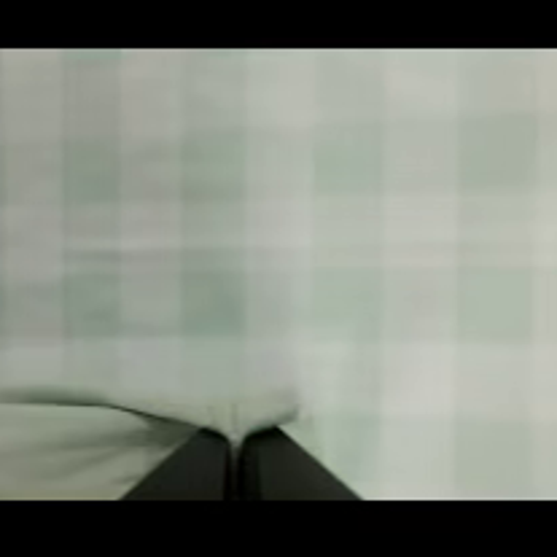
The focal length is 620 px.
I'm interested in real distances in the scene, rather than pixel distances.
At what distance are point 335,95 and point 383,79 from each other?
2.8 cm

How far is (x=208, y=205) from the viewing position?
37.3 cm

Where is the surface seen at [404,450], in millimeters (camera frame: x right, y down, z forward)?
(73, 100, 359)

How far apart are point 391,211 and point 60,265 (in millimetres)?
206

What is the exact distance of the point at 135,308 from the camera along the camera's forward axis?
379 mm

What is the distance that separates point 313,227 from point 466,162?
91 millimetres

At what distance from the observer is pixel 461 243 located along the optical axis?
0.35 m

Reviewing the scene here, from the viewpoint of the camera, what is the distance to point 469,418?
35.5 centimetres

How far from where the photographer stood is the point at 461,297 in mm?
355

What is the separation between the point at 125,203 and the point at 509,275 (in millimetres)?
228

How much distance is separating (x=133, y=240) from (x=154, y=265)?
20 mm

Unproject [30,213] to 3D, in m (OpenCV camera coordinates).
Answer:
(-0.158, -0.042, 0.387)

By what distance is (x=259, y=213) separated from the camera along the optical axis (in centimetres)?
36.9

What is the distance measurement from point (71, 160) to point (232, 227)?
0.11 metres

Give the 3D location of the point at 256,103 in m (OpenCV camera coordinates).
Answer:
(-0.013, -0.103, 0.368)

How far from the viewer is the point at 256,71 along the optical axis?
36.9cm

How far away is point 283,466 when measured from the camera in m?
0.15

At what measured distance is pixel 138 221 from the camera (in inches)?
14.89
